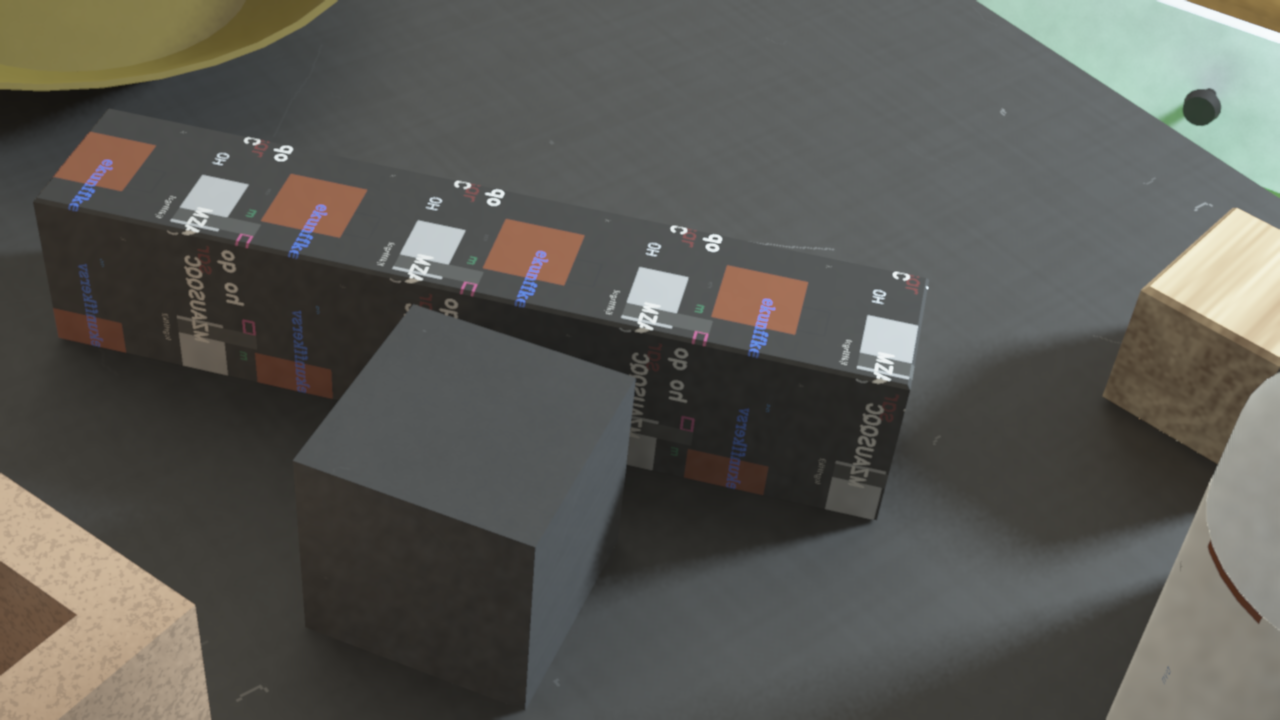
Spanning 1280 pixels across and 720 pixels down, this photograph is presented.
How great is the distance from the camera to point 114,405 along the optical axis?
42.1 centimetres

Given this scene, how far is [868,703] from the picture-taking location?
375 mm

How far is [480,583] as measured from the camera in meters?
0.345

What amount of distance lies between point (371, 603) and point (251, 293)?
8.8 cm

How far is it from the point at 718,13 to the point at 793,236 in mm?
114

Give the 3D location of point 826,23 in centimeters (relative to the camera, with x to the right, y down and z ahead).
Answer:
(6.0, -10.9, 57.3)

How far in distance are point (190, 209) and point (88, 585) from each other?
0.464 ft

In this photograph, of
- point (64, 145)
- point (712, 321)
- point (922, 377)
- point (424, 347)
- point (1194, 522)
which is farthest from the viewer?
point (64, 145)

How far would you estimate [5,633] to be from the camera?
0.306m

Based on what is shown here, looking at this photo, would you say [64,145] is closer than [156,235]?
No

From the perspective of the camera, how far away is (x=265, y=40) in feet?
1.629

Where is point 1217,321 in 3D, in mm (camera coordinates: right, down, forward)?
(136, -9, 417)

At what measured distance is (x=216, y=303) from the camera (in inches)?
16.34

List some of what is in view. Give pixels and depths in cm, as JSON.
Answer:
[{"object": "box", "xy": [578, 282], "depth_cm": 40.0}]

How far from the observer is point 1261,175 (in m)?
1.326

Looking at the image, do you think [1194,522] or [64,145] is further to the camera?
[64,145]

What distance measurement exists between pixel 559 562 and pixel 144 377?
0.133 m

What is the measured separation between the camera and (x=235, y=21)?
53.6 centimetres
